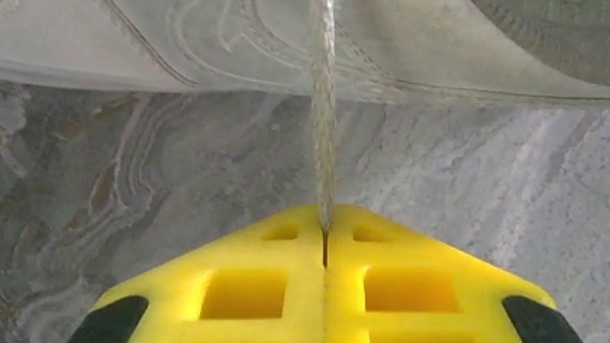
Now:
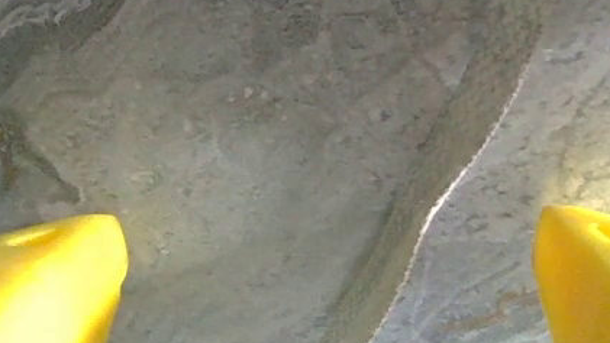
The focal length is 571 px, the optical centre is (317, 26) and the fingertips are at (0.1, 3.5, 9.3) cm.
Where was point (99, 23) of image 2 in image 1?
[148, 223]
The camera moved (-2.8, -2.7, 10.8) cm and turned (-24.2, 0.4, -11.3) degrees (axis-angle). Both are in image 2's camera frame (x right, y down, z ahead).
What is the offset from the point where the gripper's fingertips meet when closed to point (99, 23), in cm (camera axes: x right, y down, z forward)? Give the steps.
Match in image 1: (148, 223)
Lens distortion: small
Without the rotation = (148, 223) rotated by (24.2, -0.4, 11.3) degrees = (140, -60)
Disparity in y = -60 - 23 = -83 px
Pixels from centre = -60 - 26 = -86 px
Depth = (focal length * move down - pixels from centre * move ahead) / disparity = (571 * (-2.7) - (-86) * 10.8) / (-83) = (-1541.7 - (-928.8)) / (-83) = -612.9 / (-83) = 7.4 cm
Right of the camera = (x - centre x) * depth / focal length = (99 - 317) * 7.4 / 571 = -2.8 cm
Down from the camera = (y - centre y) * depth / focal length = (23 - 26) * 7.4 / 571 = 0.0 cm
Offset = (right, down, depth) - fingertips = (-2.8, 0.0, 7.4) - (0.1, 3.5, 9.3) = (-2.9, -3.5, -1.9) cm
Is that point where the fingertips would close? no
